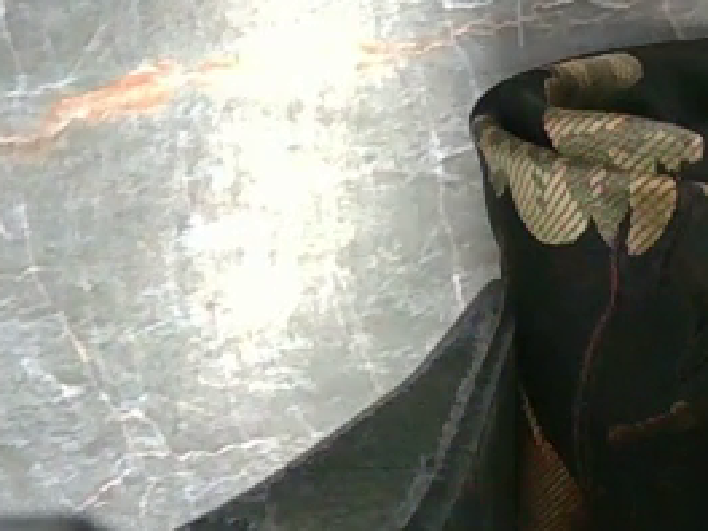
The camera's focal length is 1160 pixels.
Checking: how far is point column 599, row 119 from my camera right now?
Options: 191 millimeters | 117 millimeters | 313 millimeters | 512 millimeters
117 millimeters

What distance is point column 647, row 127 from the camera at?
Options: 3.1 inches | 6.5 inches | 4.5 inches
4.5 inches

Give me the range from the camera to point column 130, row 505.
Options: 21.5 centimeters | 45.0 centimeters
21.5 centimeters

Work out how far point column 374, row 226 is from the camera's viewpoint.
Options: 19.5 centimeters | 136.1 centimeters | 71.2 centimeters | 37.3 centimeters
19.5 centimeters

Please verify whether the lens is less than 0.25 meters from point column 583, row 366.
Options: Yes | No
Yes

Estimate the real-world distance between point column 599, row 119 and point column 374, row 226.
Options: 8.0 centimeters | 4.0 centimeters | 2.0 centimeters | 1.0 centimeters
8.0 centimeters

